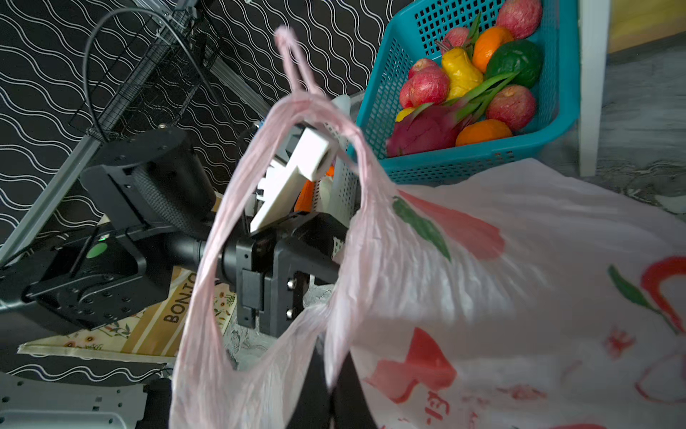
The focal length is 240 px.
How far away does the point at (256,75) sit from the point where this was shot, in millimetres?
772 mm
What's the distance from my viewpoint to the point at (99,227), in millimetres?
212 mm
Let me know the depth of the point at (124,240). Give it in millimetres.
186 mm
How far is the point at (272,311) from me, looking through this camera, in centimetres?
16.2 cm
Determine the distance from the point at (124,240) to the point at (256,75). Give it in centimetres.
72.6 cm
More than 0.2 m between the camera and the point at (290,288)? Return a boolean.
false
